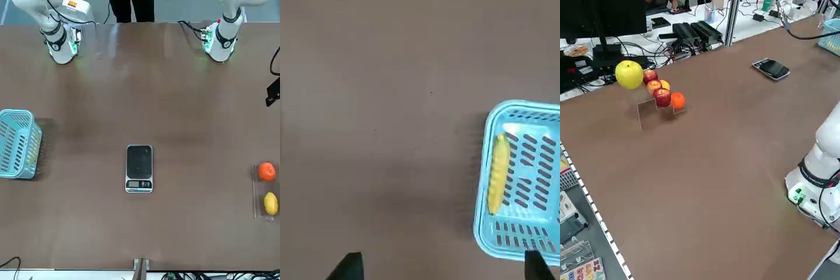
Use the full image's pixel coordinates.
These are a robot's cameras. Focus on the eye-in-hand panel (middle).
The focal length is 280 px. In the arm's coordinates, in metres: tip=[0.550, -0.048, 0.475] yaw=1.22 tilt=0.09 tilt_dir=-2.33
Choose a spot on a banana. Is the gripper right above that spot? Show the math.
Banana: at (499, 175)
Going straight down, the gripper lands at: (476, 164)
Gap right in the image ≈ 0.049 m
Gap up in the image ≈ -0.018 m
Image right, in the arm's axes = (cos(yaw), sin(yaw)) = (cos(1.22), sin(1.22)) = (0.344, 0.939)
Image up, in the arm's axes = (-sin(yaw), cos(yaw)) = (-0.939, 0.344)
Move = gap right × image right + gap up × image up = 0.049 × (0.344, 0.939) + (-0.018) × (-0.939, 0.344) = (0.034, 0.040) m
Target = tip + move = (0.550, -0.048) + (0.034, 0.040) = (0.584, -0.008) m
Length of the move = √(0.034² + 0.040²) = 0.052 m
Lined up (within 0.02 m)? 0.052 ≥ 0.02, so no
